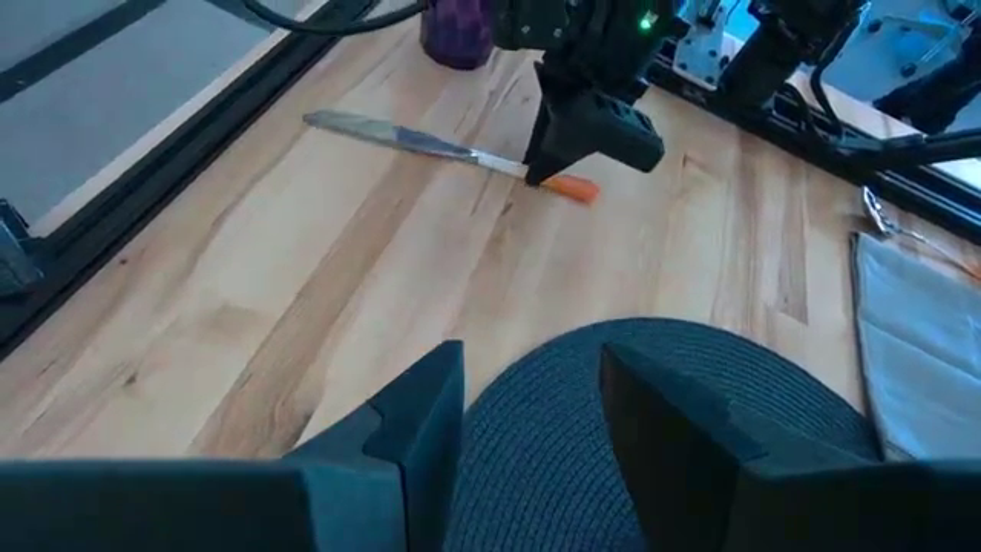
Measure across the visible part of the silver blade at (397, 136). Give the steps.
Real size ≈ 11.9 cm
Opposite edges: (309, 113), (473, 156)
Apparent size = √((473 − 309)² + (156 − 113)²) = 170 px
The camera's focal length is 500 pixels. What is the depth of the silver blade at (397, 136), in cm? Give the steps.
Distance from the camera = focal length × real size ÷ apparent size = 500 × 11.9 ÷ 170 = 35.0 cm
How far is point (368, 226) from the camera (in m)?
0.319
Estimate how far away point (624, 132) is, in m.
0.302
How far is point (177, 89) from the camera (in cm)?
133.1
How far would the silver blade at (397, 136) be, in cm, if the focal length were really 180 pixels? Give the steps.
Distance from the camera = focal length × real size ÷ apparent size = 180 × 11.9 ÷ 170 = 12.6 cm
